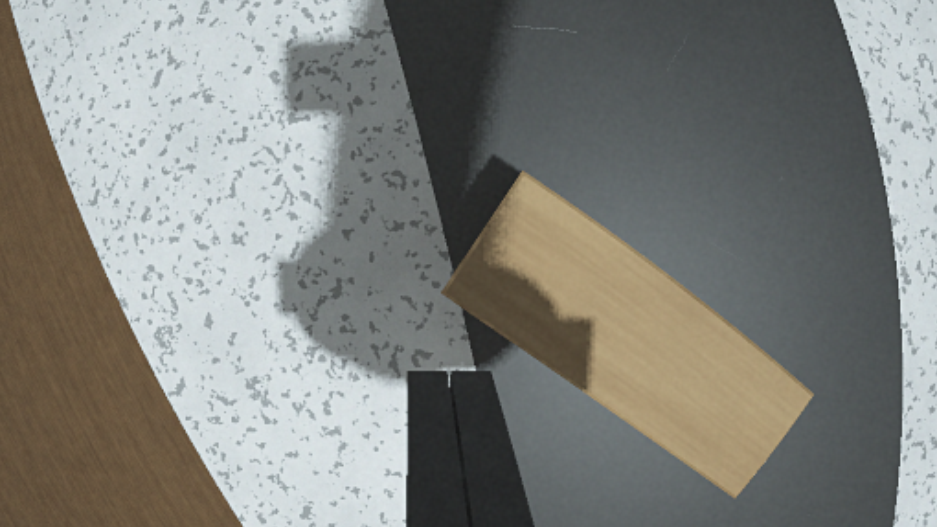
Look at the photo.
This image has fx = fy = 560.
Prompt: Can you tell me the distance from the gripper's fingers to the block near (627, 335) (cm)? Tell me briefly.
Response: It's 7.0 cm.

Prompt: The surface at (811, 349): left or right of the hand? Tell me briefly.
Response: Easy: right.

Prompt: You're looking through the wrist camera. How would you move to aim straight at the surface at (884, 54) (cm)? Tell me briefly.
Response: 21.7 cm right and 12.1 cm up to line up with the surface at (884, 54).

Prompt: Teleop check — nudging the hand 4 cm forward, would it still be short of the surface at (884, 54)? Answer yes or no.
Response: Yes.

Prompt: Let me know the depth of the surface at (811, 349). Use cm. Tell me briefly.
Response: It's about 20.2 cm away.

